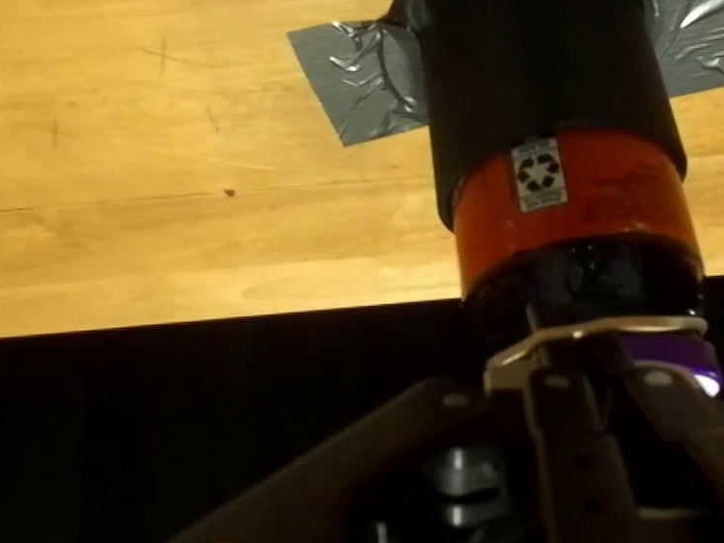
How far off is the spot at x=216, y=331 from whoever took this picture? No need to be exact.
It's roughly 74 centimeters from the lens.
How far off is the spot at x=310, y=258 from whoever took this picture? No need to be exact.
It's roughly 41 centimeters from the lens.
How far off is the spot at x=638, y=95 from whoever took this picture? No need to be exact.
It's roughly 19 centimeters from the lens.
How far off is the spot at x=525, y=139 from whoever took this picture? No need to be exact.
It's roughly 18 centimeters from the lens.
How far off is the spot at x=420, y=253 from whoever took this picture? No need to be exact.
It's roughly 41 centimeters from the lens.
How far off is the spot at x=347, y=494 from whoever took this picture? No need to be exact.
It's roughly 10 centimeters from the lens.
